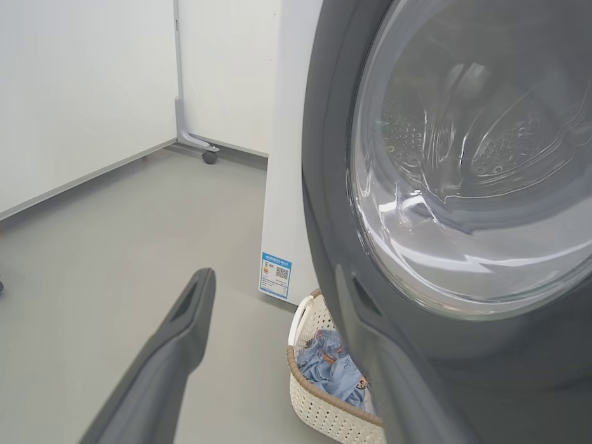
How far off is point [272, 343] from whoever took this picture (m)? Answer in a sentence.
As far as I can tell, point [272, 343] is 0.611 meters from the camera.
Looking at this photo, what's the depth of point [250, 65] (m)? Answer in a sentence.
Measured from the camera, point [250, 65] is 1.040 meters away.
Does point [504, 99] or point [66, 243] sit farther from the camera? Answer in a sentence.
Of the two, point [504, 99] and point [66, 243], the farther is point [66, 243].
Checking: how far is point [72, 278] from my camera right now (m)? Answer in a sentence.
Point [72, 278] appears at a camera distance of 0.661 meters.
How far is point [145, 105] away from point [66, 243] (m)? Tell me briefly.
Straight-line distance, point [145, 105] to point [66, 243]: 0.536 meters.
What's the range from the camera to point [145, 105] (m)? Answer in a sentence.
The picture puts point [145, 105] at a depth of 1.028 meters.
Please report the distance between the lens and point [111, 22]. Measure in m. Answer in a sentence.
Relative to the camera, point [111, 22] sits at a depth of 0.824 meters.
